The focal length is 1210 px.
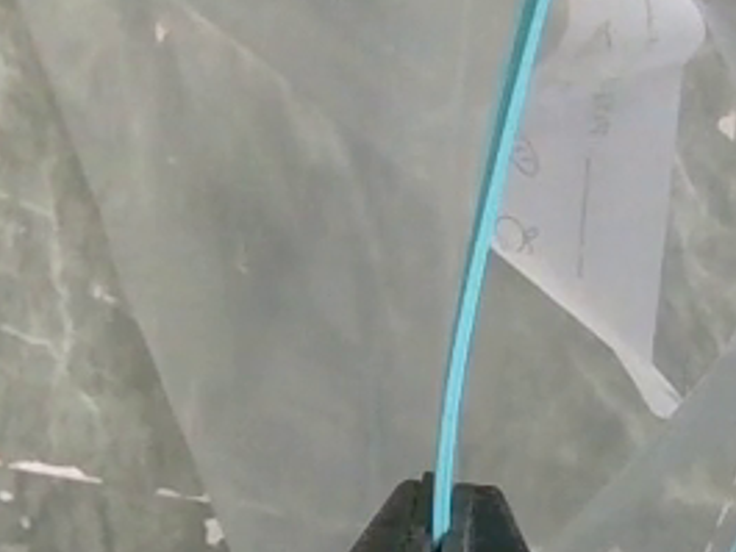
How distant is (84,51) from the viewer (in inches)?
13.30

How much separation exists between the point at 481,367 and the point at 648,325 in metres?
0.085

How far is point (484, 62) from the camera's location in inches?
16.06

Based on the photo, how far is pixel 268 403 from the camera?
14.29 inches

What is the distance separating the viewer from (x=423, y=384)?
15.43 inches

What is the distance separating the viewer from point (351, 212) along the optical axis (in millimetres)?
380

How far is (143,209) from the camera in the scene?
345 millimetres

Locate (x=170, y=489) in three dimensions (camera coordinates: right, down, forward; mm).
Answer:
(-55, 61, 346)

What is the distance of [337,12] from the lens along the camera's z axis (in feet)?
1.245

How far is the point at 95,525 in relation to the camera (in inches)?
13.17

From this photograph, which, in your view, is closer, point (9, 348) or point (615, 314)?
point (9, 348)

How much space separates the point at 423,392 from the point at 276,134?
0.311 ft

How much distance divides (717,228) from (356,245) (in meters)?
0.176

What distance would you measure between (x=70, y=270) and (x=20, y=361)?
0.028m

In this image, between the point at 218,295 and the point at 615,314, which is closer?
the point at 218,295

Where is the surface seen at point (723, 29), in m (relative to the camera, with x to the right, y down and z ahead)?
(0.143, -0.099, 0.480)

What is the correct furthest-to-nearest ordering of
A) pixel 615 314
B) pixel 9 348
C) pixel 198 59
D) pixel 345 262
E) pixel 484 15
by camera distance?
pixel 615 314
pixel 484 15
pixel 345 262
pixel 198 59
pixel 9 348

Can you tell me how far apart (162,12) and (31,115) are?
4.8cm

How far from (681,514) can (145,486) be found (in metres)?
0.222

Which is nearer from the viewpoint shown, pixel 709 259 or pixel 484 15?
pixel 484 15

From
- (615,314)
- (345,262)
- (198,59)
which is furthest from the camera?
(615,314)

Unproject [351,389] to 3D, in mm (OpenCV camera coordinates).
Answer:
(-5, 36, 378)

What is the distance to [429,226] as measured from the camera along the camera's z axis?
1.295 feet
